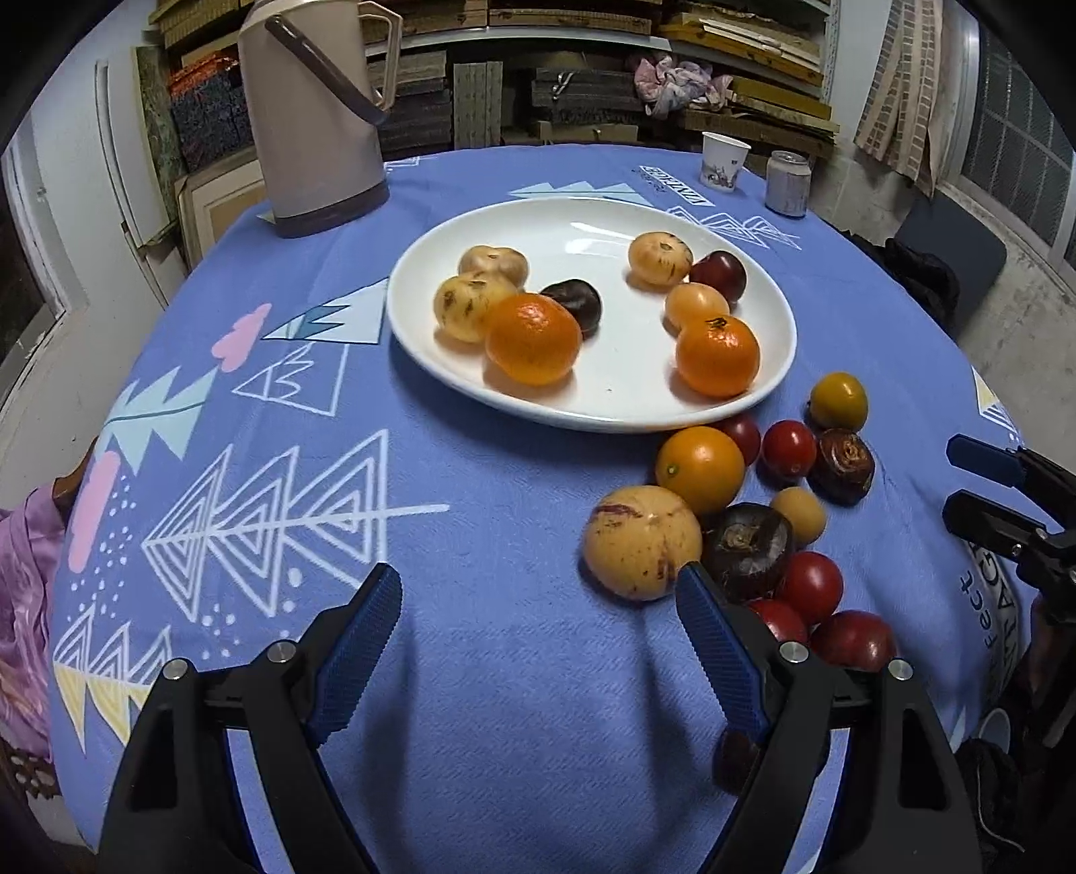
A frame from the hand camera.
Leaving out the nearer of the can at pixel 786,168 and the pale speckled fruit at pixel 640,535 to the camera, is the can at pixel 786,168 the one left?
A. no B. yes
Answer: B
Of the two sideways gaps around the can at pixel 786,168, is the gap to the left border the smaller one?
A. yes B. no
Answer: B
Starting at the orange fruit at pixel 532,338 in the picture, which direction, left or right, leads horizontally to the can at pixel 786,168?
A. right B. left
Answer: A
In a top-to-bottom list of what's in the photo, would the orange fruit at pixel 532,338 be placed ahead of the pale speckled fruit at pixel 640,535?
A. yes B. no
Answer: A
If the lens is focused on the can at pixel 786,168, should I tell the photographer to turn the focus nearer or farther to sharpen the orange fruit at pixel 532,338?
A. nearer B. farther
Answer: A
